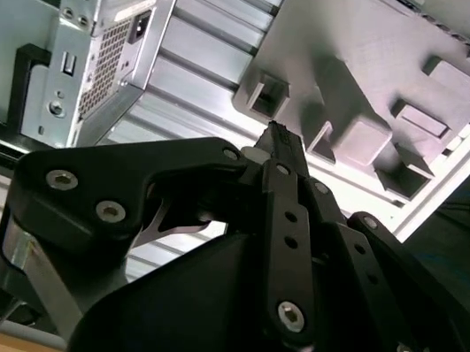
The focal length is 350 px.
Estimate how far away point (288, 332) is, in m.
0.062
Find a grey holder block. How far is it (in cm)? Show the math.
Pixel: (436, 68)
Endpoints: (449, 88), (461, 71)
Span in pixels = sqrt((461 - 449)**2 + (88 - 71)**2) = 21 px
Real span ~ 1.8 cm
Distance from the camera = focal length * real span / span in pixels = 350 * 1.8 / 21 = 30.0 cm
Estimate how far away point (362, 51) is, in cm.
31.6
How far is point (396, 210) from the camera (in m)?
0.417
